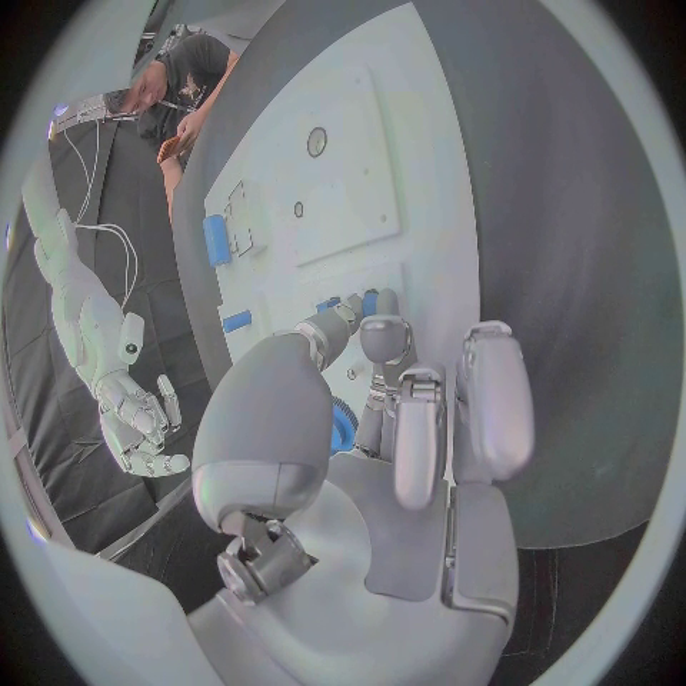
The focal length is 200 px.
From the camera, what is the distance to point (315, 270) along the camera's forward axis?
17.7 centimetres

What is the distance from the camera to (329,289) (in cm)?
17.1

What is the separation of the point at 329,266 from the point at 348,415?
120 mm

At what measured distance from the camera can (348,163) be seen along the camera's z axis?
0.129m

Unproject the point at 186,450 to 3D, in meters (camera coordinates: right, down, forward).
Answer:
(-0.770, 0.417, 0.691)

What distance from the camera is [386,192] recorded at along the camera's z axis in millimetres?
122

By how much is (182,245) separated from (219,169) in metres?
0.355

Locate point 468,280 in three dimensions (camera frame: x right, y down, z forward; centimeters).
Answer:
(8.4, -3.4, 11.4)

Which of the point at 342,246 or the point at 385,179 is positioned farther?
the point at 342,246

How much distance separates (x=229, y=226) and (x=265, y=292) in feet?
0.343

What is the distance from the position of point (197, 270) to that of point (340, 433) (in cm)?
46.4

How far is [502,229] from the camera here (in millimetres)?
96

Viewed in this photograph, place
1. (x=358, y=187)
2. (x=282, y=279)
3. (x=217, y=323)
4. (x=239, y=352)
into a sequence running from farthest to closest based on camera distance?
(x=217, y=323), (x=239, y=352), (x=282, y=279), (x=358, y=187)

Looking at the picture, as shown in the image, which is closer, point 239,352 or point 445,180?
point 445,180

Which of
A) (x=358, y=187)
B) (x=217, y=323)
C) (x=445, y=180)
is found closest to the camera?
(x=445, y=180)

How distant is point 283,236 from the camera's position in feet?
0.612

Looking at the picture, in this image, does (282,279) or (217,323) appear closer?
(282,279)

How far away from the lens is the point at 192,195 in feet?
1.084

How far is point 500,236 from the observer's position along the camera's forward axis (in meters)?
0.098

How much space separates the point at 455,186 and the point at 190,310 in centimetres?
70.4

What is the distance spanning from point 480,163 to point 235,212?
0.857ft

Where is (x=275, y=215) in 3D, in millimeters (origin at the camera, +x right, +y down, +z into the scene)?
(-77, -112, 185)

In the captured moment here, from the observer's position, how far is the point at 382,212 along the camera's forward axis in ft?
0.419
